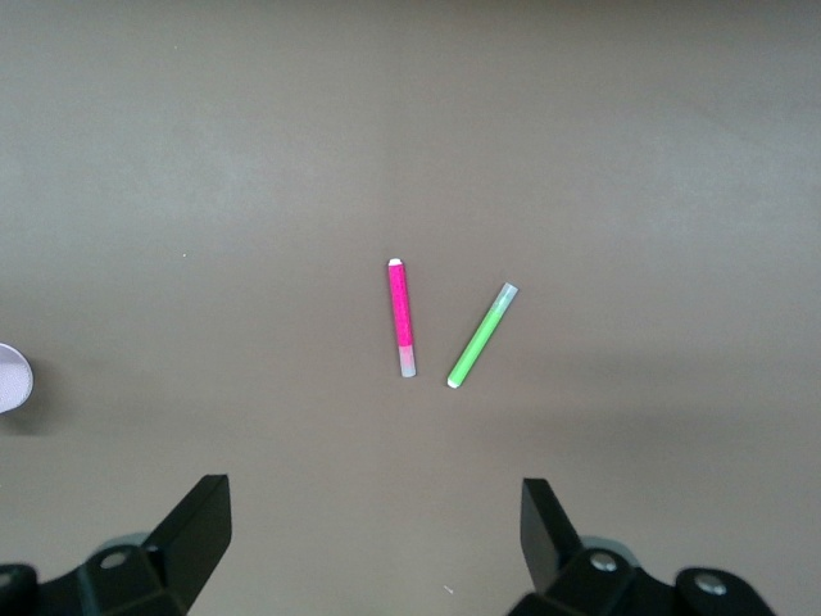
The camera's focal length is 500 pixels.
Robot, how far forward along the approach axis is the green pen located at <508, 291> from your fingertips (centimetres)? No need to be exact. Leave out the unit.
39
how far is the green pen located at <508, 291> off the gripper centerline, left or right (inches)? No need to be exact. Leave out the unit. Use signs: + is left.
-5
